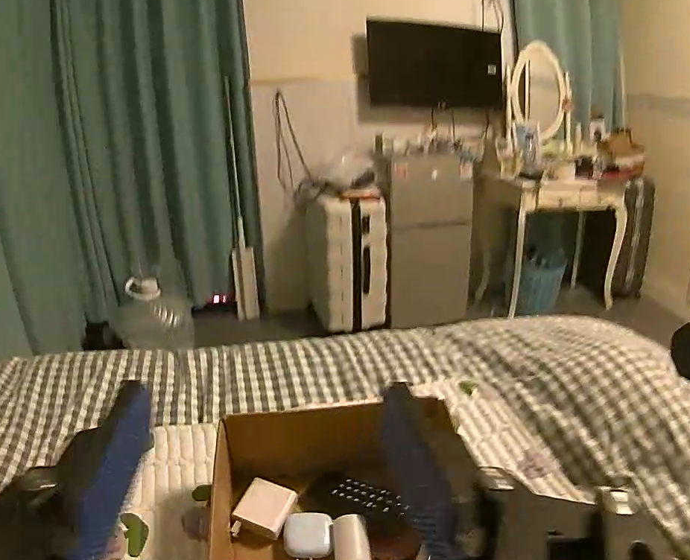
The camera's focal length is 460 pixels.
Which object lies further away from the lens, the surface at <182, 409> or the surface at <200, 78>?
the surface at <200, 78>

What depth does the camera see the surface at <501, 312> at, in m? Roughly is fine.
2.3 meters

What's the depth of the surface at <442, 16> in this frame, in m? Roughly is fine.
2.0 meters

For the log: distance between the surface at <182, 409> and the surface at <290, 215>, in m? Roughly is fine.
1.8 meters

Camera-to-surface at <214, 280> range, in m? Roughly is fine.
2.3 meters

How far is the surface at <290, 215> from me, looking through this camera, in m? Roughly is fine.
2.2 meters

Where along the depth axis is the surface at <397, 92>, counting from the camera, in m? Roughly is fine.
2.1 meters

